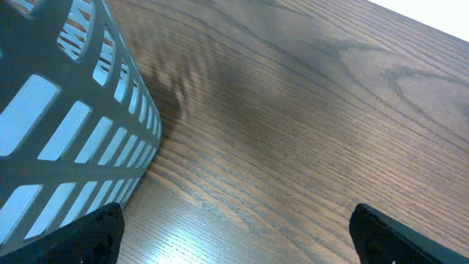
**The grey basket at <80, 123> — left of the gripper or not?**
yep

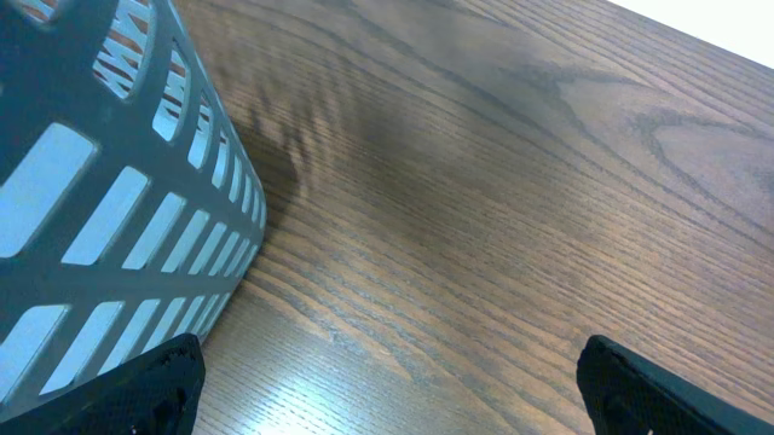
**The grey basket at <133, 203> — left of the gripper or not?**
yep

